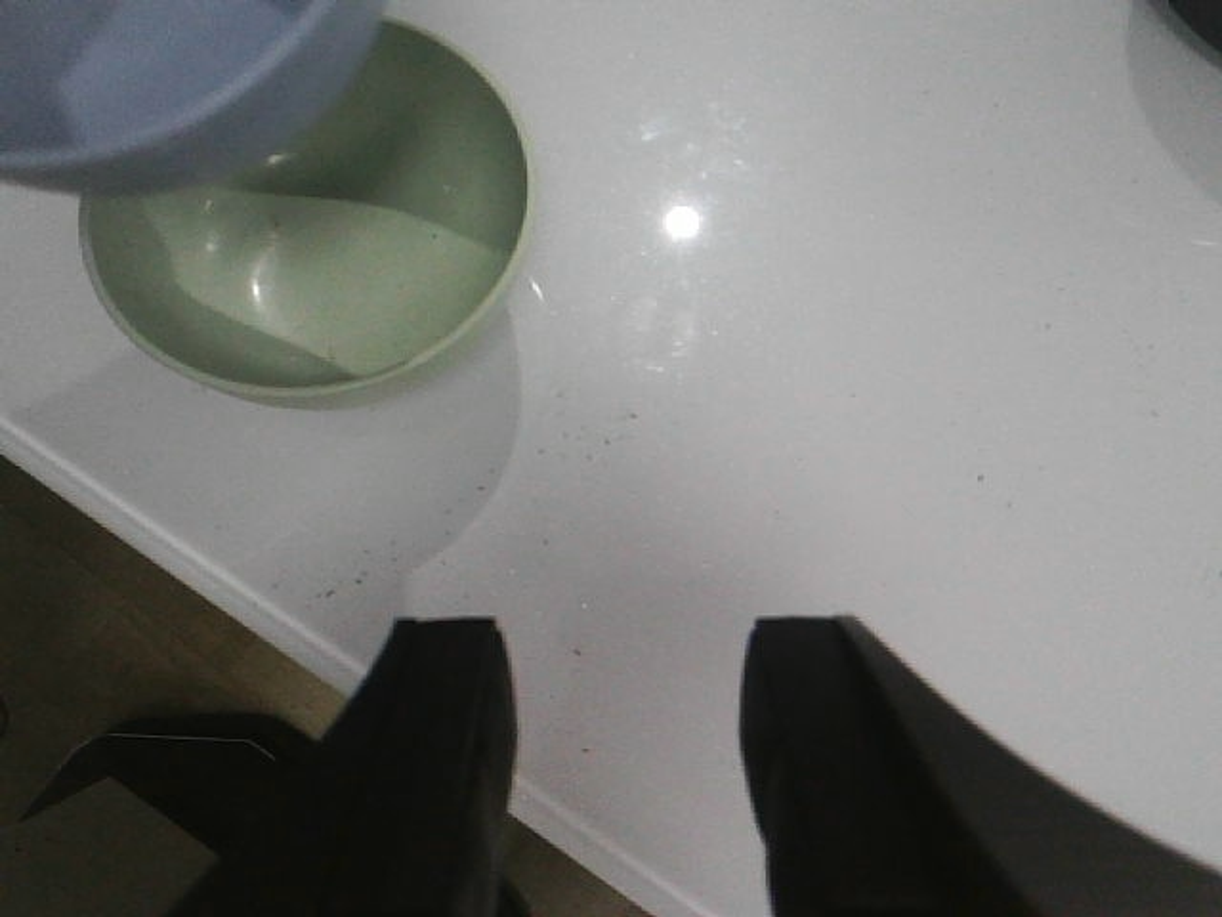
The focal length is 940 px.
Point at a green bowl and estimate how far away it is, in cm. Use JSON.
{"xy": [298, 281], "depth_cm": 32.7}
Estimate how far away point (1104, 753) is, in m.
0.290
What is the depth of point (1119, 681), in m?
0.298
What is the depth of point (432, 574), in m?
0.305
